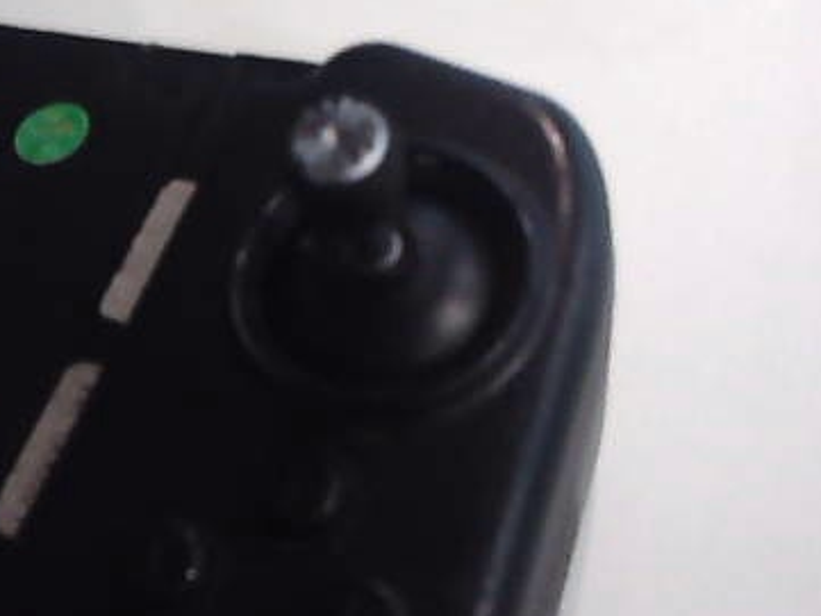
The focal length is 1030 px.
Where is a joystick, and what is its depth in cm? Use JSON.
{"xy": [342, 146], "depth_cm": 8.2}
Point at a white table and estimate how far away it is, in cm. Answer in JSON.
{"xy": [785, 94], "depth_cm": 14.1}
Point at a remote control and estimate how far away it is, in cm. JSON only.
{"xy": [55, 437], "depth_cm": 10.5}
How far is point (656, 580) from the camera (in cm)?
11.4
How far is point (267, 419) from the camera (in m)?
0.092
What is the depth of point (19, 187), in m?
0.125
